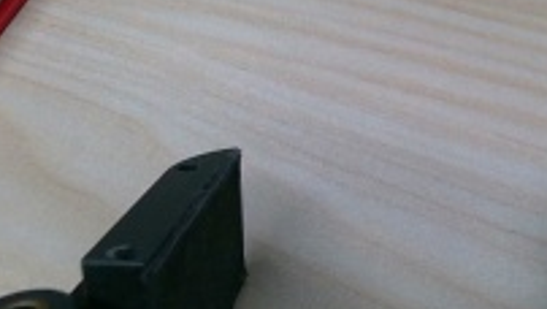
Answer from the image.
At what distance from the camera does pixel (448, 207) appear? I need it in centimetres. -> 10.7 cm.
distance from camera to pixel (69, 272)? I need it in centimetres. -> 11.2 cm.
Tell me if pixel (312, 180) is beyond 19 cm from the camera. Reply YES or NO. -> NO.
